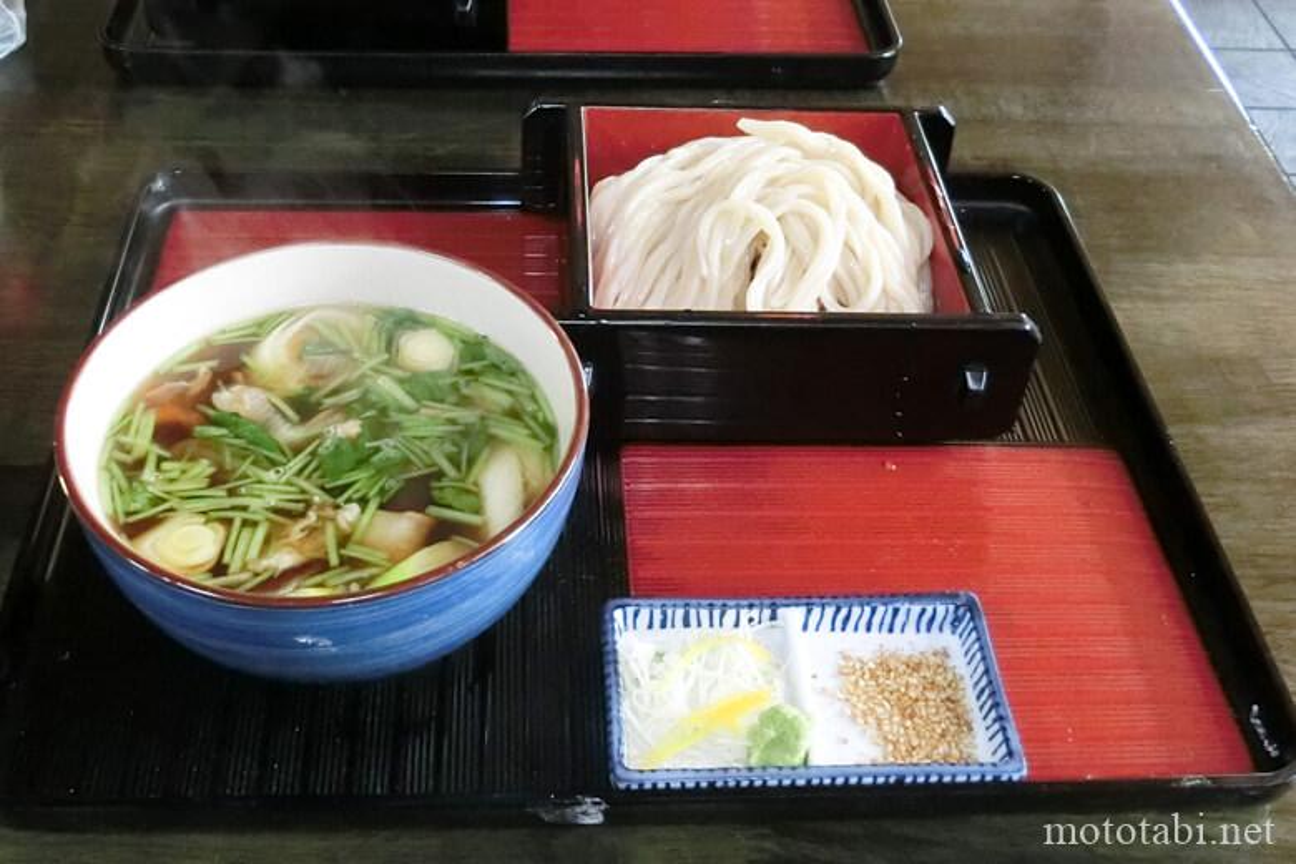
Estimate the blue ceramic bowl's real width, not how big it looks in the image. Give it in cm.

16.6

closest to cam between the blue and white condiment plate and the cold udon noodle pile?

blue and white condiment plate

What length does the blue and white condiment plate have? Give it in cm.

13.3

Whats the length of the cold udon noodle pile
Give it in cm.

13.6

